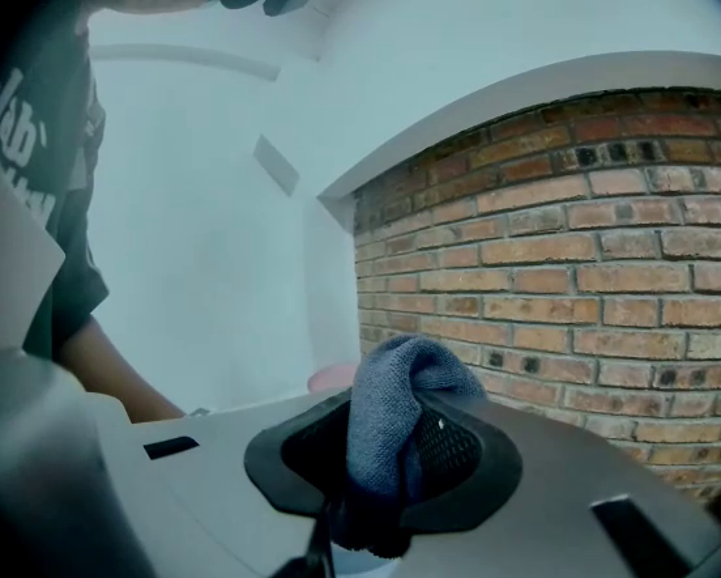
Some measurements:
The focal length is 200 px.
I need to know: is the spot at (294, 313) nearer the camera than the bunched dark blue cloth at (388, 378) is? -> nope
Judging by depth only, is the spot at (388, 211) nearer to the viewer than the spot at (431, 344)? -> nope
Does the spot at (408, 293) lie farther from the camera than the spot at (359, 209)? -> nope
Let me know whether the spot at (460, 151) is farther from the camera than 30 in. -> nope
